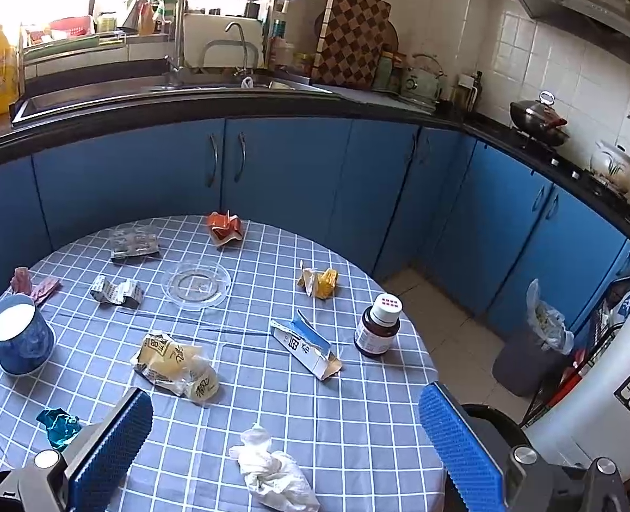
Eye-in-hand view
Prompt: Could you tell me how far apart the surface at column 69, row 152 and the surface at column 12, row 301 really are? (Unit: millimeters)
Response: 289 mm

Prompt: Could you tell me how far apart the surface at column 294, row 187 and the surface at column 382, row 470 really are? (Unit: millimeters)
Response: 695 mm

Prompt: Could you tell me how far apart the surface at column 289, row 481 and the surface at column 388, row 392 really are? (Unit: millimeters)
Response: 157 mm

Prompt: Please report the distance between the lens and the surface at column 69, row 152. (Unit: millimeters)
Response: 424 mm

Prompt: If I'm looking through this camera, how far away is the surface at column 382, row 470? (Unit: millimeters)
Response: 258 mm

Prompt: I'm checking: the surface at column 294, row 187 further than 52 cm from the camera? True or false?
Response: True

